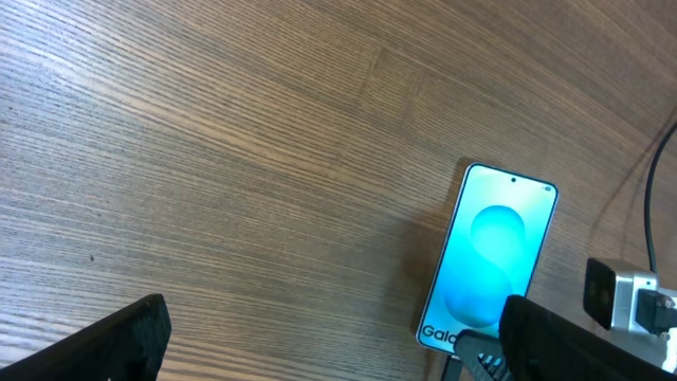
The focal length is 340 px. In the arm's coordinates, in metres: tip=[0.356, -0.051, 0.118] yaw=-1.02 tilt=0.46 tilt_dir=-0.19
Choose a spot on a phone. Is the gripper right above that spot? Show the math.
Phone: pixel (489, 259)
Going straight down, the gripper lands at: (271, 219)
Offset right in the picture ≈ 0.169 m
Offset up in the picture ≈ -0.039 m
Picture right, in the arm's axes = (cos(yaw), sin(yaw)) = (cos(-1.02), sin(-1.02)) = (0.523, -0.852)
Picture up, in the arm's axes = (-sin(yaw), cos(yaw)) = (0.852, 0.523)
Move = offset right × picture right + offset up × picture up = 0.169 × (0.523, -0.852) + (-0.039) × (0.852, 0.523) = (0.055, -0.164) m
Target = tip + move = (0.356, -0.051) + (0.055, -0.164) = (0.411, -0.215) m
Distance to move = √(0.055² + (-0.164)²) = 0.173 m
Lined up (within 0.02 m)? 0.173 ≥ 0.02, so no
